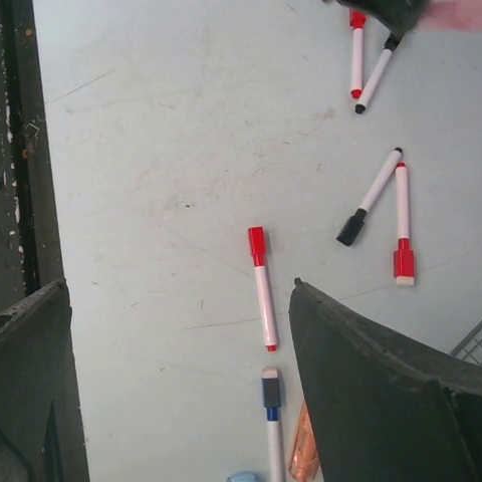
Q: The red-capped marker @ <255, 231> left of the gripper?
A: No.
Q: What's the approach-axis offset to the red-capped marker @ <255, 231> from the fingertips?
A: 6.3 inches.
